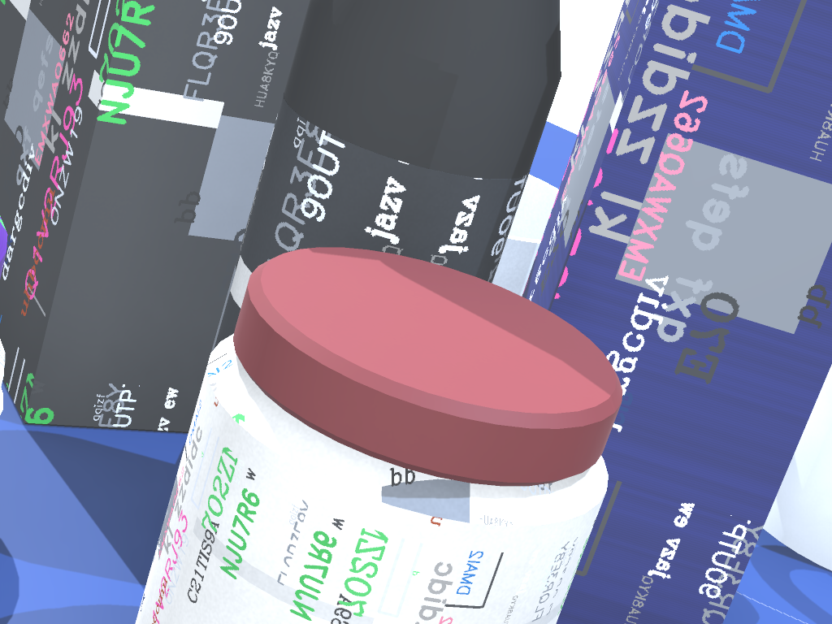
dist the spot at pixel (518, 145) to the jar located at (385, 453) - 11 centimeters.
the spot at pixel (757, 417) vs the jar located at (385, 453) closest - The jar located at (385, 453).
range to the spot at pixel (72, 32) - 44 centimeters.
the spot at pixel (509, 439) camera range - 29 centimeters.
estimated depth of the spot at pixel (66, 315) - 43 centimeters.
